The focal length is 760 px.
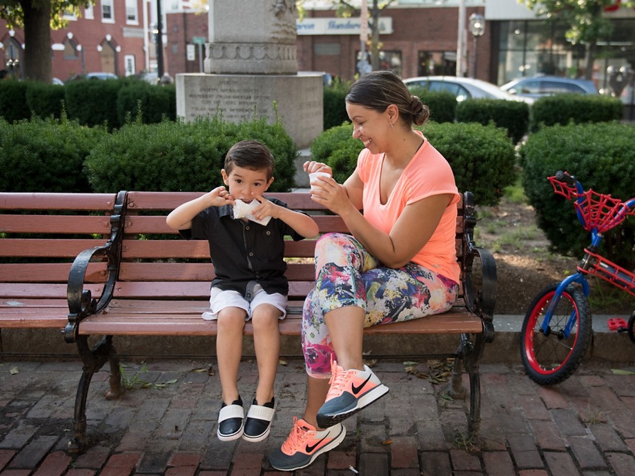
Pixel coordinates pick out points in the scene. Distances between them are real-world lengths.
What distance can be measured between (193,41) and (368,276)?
136 feet

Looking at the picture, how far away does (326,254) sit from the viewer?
3168mm

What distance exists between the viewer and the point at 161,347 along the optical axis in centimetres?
434

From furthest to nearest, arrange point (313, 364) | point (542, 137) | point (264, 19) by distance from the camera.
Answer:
point (264, 19)
point (542, 137)
point (313, 364)

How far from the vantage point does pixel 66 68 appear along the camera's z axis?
4416 centimetres

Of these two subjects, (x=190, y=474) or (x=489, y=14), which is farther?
(x=489, y=14)

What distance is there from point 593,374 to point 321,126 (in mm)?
5866

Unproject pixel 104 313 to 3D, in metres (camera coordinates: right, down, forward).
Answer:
(-0.96, 0.34, 3.51)

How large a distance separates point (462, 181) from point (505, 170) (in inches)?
13.9

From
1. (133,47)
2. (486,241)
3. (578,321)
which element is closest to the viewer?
(578,321)

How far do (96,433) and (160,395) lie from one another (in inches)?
18.2

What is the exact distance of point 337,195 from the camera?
3057 mm

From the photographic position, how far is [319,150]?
5.17m

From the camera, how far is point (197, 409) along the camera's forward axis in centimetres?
377

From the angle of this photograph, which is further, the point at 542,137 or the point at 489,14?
the point at 489,14

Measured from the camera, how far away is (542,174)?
15.4 ft

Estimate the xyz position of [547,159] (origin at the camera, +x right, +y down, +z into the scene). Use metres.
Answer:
(1.43, -0.49, 4.62)

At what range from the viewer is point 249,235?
3467 millimetres

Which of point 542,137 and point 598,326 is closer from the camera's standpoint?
point 598,326

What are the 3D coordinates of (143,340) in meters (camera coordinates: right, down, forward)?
(-0.98, 0.58, 4.36)

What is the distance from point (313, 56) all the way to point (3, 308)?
3629 centimetres

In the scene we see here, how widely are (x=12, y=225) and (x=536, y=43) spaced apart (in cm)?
3081

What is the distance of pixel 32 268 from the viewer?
3902mm
